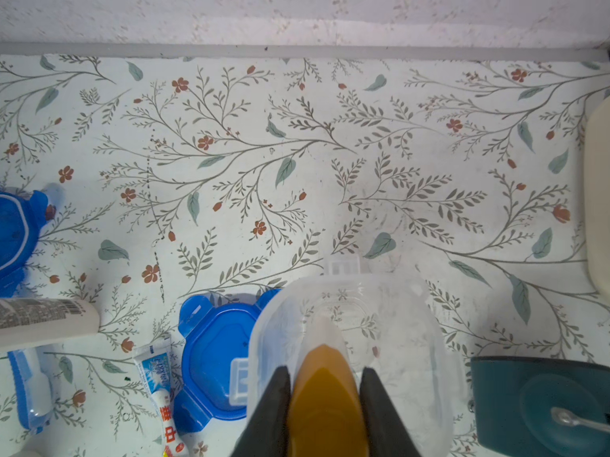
Does pointing the jaws straight at the teal clock at column 545, row 404 require an upward or a downward shift in the gripper camera image? Use a full sentence.

Per the wrist feed, pointing the jaws at the teal clock at column 545, row 404 needs a move down.

How far across, left or right, is the blue lid at column 214, row 363 from the jaws? Use a full sentence.

The left/right displacement of the blue lid at column 214, row 363 relative to the tool tip is 9.7 centimeters left.

Sideways move to line up with the toothpaste tube at column 160, row 382, please. Use a full sentence.

In the left-right direction, the toothpaste tube at column 160, row 382 is displaced from the claw by 13.5 centimeters left.

How much reach is still needed along the approach axis to get level with the toothpaste tube at column 160, row 382? Use a full sentence.

Measured along the approach axis, the fingertips are short of the toothpaste tube at column 160, row 382 by 7.8 centimeters.

Looking at this frame, should the TCP go left to align with the teal clock at column 545, row 404? Answer yes or no.

no

how far ahead of the gripper tips is the blue lid at column 214, row 363 along its axis
Use a full sentence.

Only counting the approach direction, the blue lid at column 214, row 363 is forward of the fingertip plane by 9.6 centimeters.

